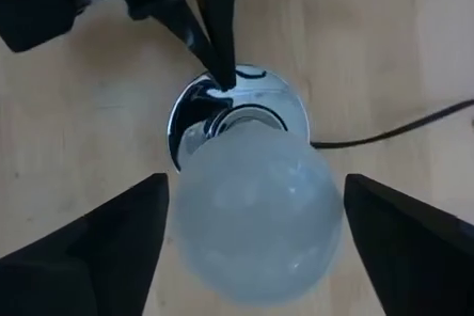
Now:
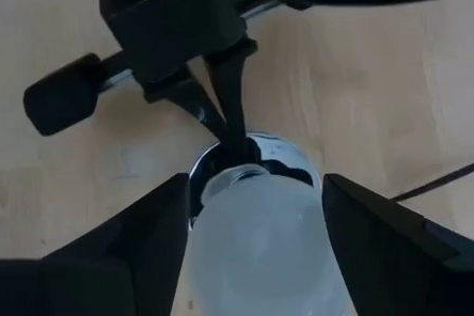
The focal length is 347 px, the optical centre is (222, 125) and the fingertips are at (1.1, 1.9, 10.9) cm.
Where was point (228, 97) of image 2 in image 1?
[218, 23]
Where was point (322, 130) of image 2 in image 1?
[311, 65]
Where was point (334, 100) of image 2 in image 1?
[324, 35]
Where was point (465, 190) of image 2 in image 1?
[444, 131]
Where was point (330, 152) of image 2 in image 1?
[317, 87]
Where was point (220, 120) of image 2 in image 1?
[209, 47]
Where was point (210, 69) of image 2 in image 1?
out of view
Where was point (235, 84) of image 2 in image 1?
[227, 7]
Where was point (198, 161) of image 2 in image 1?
[183, 93]
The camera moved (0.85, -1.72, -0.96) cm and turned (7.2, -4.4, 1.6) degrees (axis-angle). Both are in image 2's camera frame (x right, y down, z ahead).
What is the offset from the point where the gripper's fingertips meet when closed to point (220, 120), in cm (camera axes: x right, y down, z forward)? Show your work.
Same point in image 1: (209, 47)
Lens distortion: small
Corrected for the turn = (209, 47) rotated by (-7.2, 4.4, -1.6) degrees = (234, 92)
Parallax in y = 92 - 120 = -28 px
Pixels from centre = 92 - 125 = -33 px
Depth = (focal length * move down - pixels from centre * move ahead) / parallax = (347 * (-1.72) - (-33) * (-0.96)) / (-28) = (-596.84 - 31.68) / (-28) = -628.52 / (-28) = 22.4 cm
Right of the camera = (x - centre x) * depth / focal length = (220 - 222) * 22.4 / 347 = -0.1 cm
Down from the camera = (y - centre y) * depth / focal length = (120 - 125) * 22.4 / 347 = -0.3 cm
From the fingertips = (right, down, depth) - fingertips = (-0.1, -0.3, 22.4) - (1.1, 1.9, 10.9) = (-1.2, -2.2, 11.5) cm
Between the fingers? no
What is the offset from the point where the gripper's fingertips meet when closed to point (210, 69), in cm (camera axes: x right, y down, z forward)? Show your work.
Same point in image 1: out of view, so can't triangulate
Depth: about 20.3 cm
Right of the camera = (x - centre x) * depth / focal length = (210 - 222) * 20.3 / 347 = -0.7 cm
Down from the camera = (y - centre y) * depth / focal length = (69 - 125) * 20.3 / 347 = -3.3 cm
From the fingertips = (right, down, depth) - fingertips = (-0.7, -3.3, 20.3) - (1.1, 1.9, 10.9) = (-1.8, -5.2, 9.4) cm
Between the fingers? no
